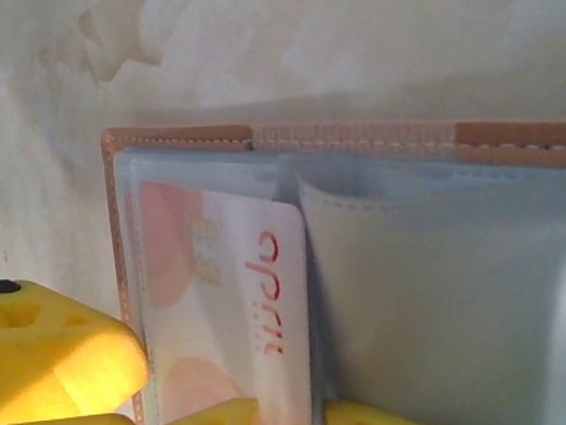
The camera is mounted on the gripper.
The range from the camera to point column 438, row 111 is 0.079m.
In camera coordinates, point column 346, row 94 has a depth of 0.091m.
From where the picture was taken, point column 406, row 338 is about 0.079m away.
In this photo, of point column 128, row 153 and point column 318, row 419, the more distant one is point column 128, row 153.
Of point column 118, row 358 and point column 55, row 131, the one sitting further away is point column 55, row 131.
